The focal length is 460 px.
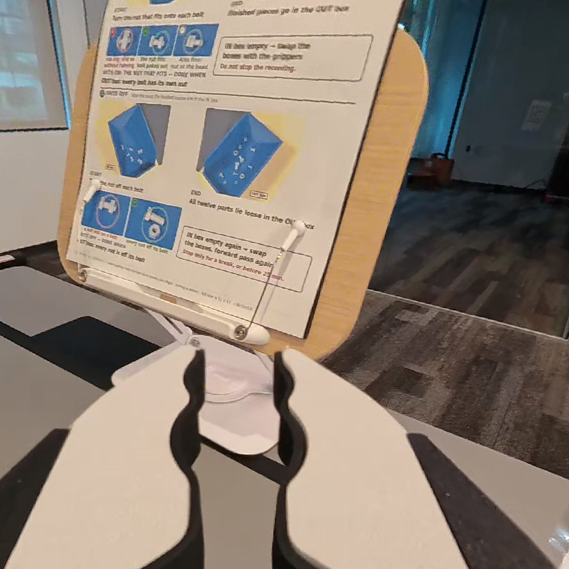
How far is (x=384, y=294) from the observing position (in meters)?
2.953

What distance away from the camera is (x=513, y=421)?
175.4cm

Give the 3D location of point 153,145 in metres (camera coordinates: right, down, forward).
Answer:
(-0.120, -0.118, 0.441)

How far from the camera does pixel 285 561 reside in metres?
0.062

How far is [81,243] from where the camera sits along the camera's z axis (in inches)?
18.59

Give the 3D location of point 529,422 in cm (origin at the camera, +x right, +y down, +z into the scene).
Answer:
(92.1, 54.0, 176.3)

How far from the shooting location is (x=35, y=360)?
54.7 cm

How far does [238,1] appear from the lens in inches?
16.41

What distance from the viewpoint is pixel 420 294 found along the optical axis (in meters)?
2.997

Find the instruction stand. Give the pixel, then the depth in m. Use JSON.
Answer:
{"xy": [225, 107], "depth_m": 0.408}

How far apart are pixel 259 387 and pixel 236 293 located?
180 mm

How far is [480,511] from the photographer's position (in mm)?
74
